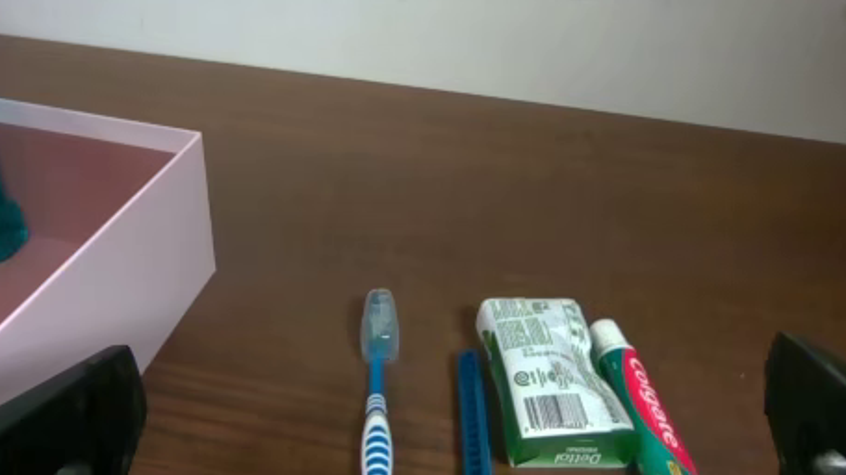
Which way, left or right, should you tell someone standing behind the camera and facing the same way to turn so the toothpaste tube at 665,462 is straight ahead?
Right.
If someone pokes the left side of the blue comb at 470,390 from the camera's perspective, does it slide farther or closer with respect to the toothpaste tube at 665,462?
Closer.
